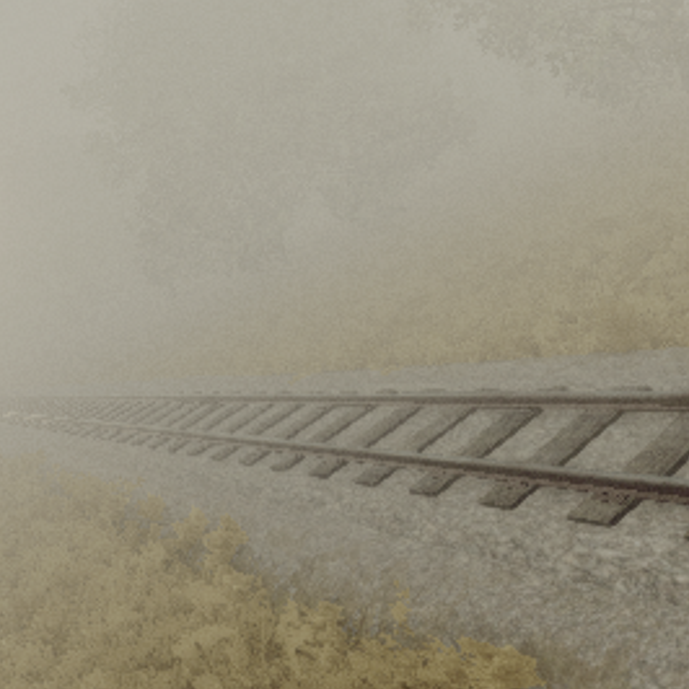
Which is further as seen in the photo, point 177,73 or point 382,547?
point 177,73

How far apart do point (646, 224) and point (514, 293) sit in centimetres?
336

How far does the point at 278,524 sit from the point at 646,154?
63.5 feet

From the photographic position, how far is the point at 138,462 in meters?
18.6

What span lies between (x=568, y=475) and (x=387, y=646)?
2496 mm

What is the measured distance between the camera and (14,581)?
15909mm

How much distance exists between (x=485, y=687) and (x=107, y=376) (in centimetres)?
3205

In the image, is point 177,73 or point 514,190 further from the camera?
point 177,73

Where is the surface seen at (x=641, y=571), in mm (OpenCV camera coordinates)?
(2298, 1740, 7791)

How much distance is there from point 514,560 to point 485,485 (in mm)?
1440

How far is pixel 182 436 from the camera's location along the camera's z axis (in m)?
18.2

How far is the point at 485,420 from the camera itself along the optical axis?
11975mm

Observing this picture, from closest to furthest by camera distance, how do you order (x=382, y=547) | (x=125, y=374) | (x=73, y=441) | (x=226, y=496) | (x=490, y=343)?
1. (x=382, y=547)
2. (x=226, y=496)
3. (x=490, y=343)
4. (x=73, y=441)
5. (x=125, y=374)

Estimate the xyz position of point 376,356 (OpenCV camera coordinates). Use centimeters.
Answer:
(55, 14, 1809)

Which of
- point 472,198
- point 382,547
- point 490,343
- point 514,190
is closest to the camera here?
point 382,547

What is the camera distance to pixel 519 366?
14.0 m

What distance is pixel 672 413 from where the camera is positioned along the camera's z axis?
996 cm

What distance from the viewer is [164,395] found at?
22942mm

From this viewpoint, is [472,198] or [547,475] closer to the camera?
[547,475]
